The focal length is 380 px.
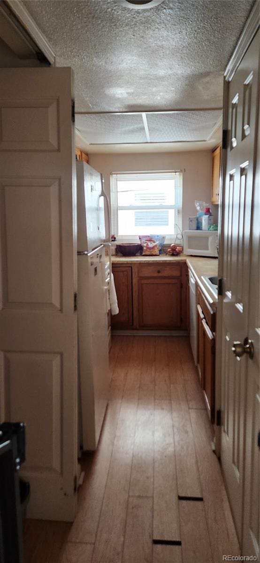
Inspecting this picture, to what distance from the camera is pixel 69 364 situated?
5.78 feet

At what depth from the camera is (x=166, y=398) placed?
9.94ft

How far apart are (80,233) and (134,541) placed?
4.92 feet

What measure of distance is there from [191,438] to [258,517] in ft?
4.01

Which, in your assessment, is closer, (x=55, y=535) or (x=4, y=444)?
(x=4, y=444)

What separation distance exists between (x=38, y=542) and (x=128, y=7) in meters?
2.20

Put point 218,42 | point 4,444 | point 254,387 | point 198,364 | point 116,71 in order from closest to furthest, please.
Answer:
point 4,444
point 254,387
point 218,42
point 116,71
point 198,364

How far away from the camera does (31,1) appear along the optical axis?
1.37 metres

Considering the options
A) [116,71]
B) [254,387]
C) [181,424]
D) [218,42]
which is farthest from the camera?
[181,424]

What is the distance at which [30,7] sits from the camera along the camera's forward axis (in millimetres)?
1409

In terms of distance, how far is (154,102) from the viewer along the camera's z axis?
267 cm

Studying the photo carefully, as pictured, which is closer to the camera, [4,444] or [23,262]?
[4,444]

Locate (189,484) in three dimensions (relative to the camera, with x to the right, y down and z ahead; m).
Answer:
(0.32, 1.08, 2.05)

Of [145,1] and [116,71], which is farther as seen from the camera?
[116,71]

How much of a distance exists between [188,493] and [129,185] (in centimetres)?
384

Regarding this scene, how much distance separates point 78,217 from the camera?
2.10 metres

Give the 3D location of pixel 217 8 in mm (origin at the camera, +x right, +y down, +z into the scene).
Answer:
(326, -1022, 1439)

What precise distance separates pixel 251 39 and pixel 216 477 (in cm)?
210

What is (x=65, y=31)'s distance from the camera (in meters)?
1.60

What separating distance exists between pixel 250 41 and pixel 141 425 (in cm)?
227

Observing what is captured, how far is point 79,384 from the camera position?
227 centimetres

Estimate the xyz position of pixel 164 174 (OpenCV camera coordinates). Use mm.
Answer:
(436, -1374, 4926)

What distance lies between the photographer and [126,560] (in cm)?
160
